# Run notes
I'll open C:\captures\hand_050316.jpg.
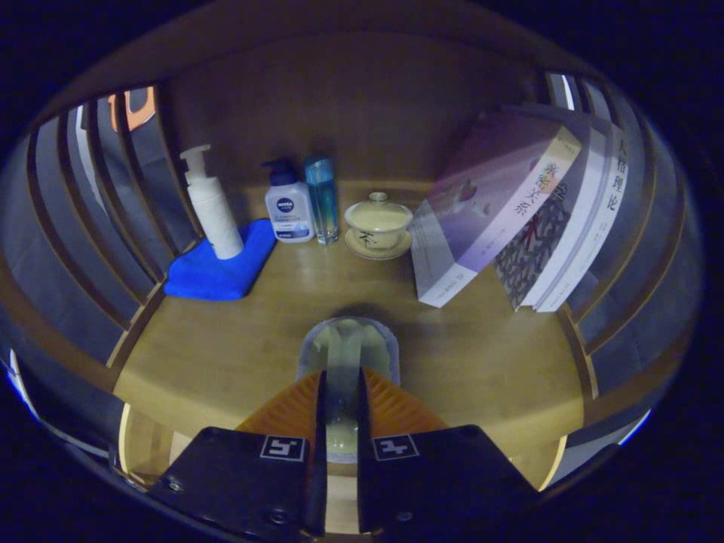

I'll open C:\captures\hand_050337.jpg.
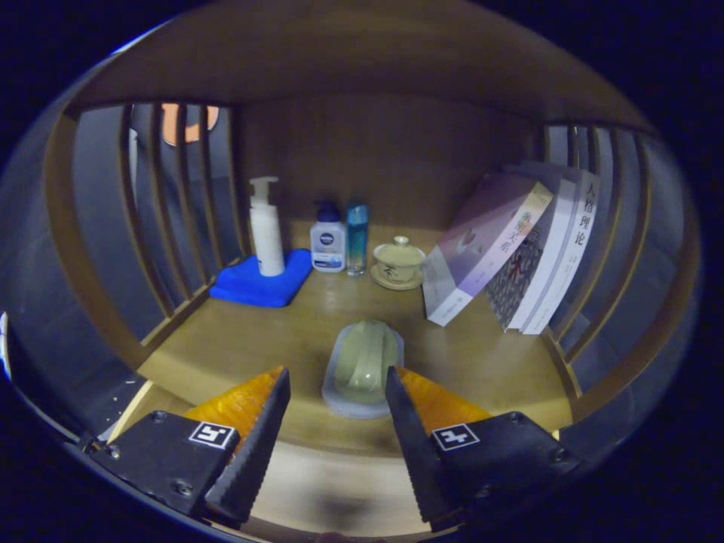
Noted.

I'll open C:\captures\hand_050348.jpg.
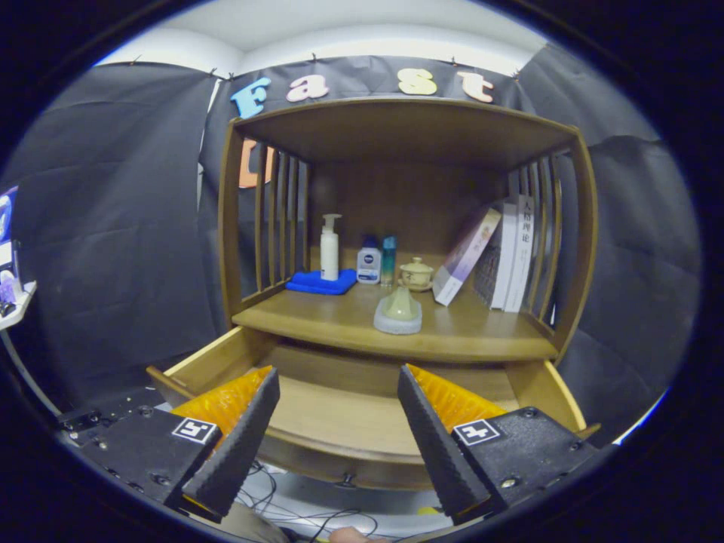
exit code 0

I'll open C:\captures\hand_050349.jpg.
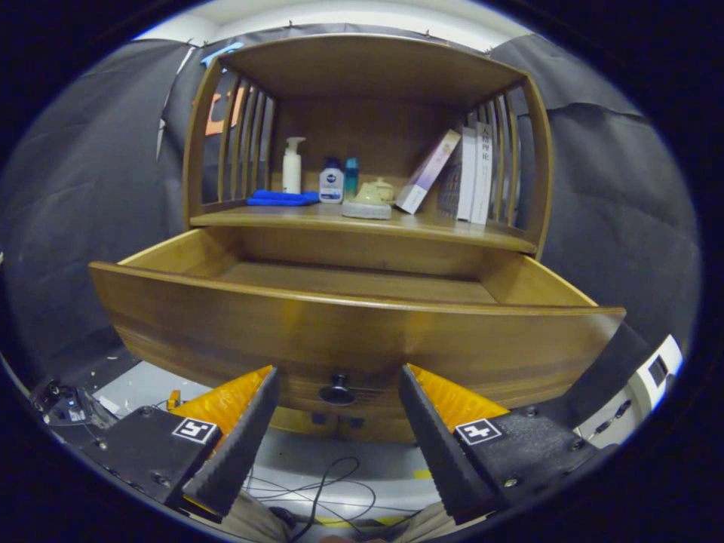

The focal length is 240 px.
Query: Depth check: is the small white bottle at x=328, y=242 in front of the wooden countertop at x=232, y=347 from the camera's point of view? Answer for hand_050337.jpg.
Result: No
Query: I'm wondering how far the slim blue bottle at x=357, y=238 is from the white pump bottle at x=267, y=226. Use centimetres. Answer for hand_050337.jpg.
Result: I get 14.3 cm.
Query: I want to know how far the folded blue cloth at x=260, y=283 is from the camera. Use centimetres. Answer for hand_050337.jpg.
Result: The camera is 34.0 cm from the folded blue cloth at x=260, y=283.
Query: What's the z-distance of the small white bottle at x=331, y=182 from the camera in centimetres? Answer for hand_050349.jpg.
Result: About 56.6 cm from the camera.
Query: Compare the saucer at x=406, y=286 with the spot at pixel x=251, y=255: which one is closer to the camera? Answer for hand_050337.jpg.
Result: The saucer at x=406, y=286 is in front.
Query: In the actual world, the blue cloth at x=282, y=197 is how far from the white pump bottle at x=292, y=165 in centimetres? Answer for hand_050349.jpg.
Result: I get 11.9 cm.
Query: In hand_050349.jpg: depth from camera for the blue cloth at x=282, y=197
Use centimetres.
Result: 48.2 cm or so.
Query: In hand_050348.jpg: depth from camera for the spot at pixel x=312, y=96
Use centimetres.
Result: 88.2 cm or so.
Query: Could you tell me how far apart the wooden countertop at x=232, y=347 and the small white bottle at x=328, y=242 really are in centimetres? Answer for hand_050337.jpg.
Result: That's roughly 23.5 cm.
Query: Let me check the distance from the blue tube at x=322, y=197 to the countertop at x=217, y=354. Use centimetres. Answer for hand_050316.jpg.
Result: roughly 22.8 cm
